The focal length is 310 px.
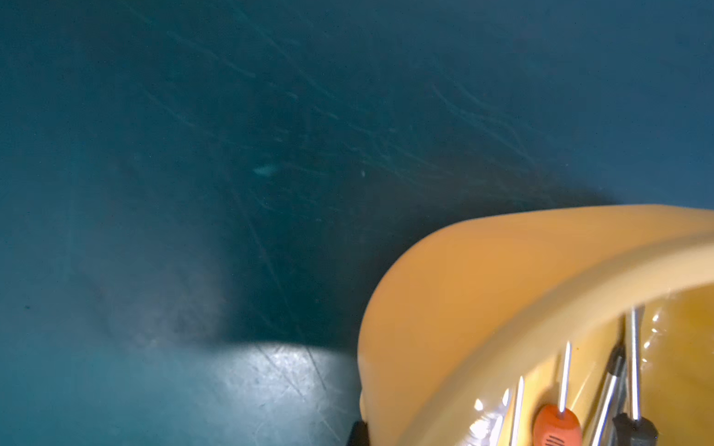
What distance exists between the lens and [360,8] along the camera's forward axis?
0.080 meters

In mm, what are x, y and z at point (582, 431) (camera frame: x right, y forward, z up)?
(102, 131, -89)

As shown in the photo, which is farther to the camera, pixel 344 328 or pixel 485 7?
pixel 344 328

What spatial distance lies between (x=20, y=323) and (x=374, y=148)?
0.347ft

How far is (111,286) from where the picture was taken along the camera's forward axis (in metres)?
0.090

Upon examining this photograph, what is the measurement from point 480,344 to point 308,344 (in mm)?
64

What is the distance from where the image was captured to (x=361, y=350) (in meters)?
0.105

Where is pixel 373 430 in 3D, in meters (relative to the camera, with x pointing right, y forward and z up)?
(0.004, 0.079, -0.050)

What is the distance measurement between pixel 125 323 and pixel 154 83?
0.063 m

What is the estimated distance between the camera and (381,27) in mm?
82

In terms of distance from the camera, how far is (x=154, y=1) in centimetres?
7.5

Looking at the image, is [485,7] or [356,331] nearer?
[485,7]

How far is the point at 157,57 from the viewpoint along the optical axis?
0.255ft

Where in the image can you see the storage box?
(489, 284)

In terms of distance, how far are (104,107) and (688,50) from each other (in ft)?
0.580

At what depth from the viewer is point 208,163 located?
0.086 m

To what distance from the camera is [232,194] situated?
88 millimetres
